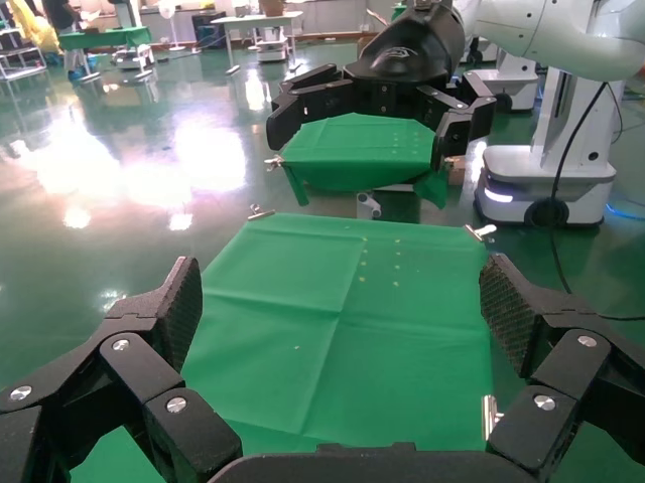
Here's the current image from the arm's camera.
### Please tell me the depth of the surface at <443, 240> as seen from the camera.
Looks like 105.2 centimetres.

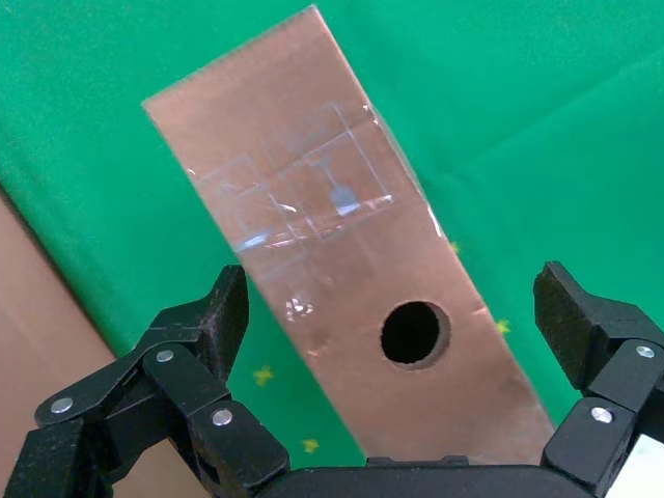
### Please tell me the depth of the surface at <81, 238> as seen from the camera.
Looks like 34.9 centimetres.

